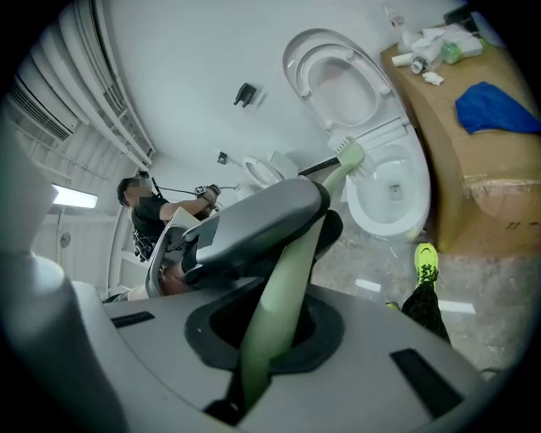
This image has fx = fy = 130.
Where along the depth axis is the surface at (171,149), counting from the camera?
205.5 centimetres
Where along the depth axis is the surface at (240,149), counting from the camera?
161.6 centimetres
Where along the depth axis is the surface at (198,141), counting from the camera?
167.0 centimetres
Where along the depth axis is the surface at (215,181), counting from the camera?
269.7 centimetres
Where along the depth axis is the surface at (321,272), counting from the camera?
102.0 centimetres
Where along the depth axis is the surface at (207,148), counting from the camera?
179.8 centimetres
